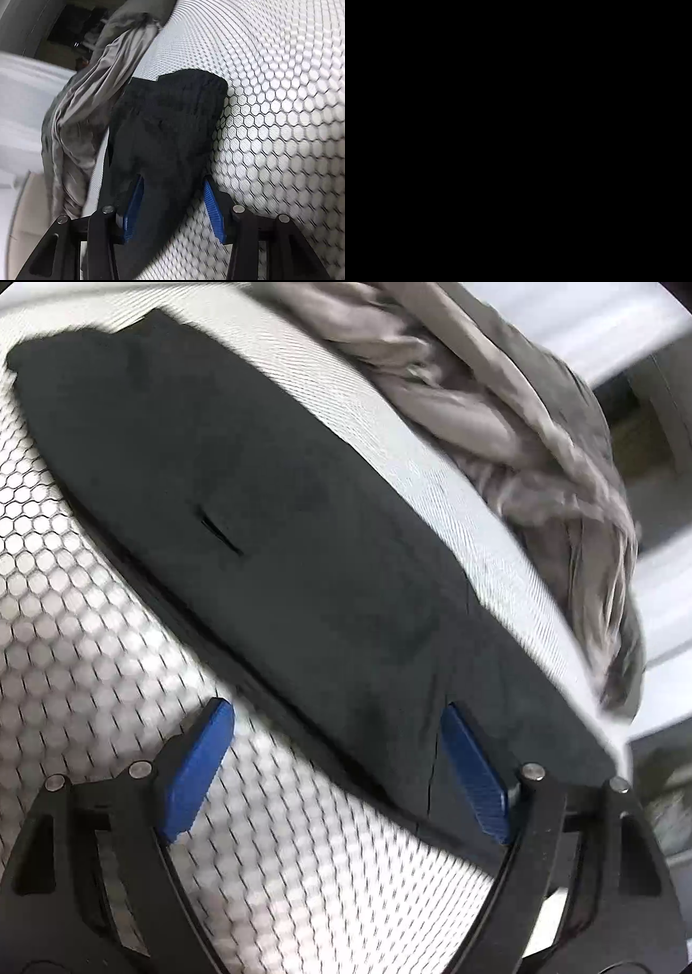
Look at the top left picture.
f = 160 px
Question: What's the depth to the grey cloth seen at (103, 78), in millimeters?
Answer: around 520 millimeters

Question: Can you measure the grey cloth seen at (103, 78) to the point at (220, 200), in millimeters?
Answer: around 586 millimeters

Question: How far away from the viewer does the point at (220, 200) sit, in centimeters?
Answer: around 8.2 centimeters

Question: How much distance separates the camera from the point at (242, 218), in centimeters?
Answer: around 6.3 centimeters

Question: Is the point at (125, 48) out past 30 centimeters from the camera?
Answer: yes

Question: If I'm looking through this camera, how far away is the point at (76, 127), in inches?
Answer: around 23.4 inches

